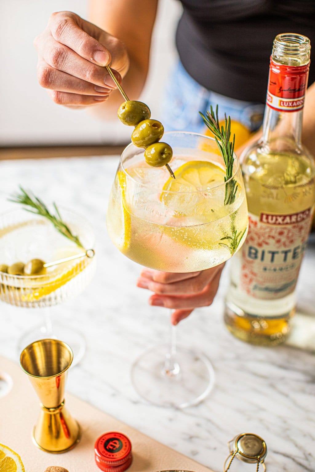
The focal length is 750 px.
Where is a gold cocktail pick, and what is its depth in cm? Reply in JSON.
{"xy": [127, 99], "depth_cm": 50.8}
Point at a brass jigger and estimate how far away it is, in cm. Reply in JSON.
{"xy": [51, 394], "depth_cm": 52.4}
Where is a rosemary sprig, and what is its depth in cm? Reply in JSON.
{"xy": [224, 149], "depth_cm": 52.3}
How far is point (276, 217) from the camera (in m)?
0.58
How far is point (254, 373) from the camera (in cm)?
62.3
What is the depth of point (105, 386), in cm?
60.7
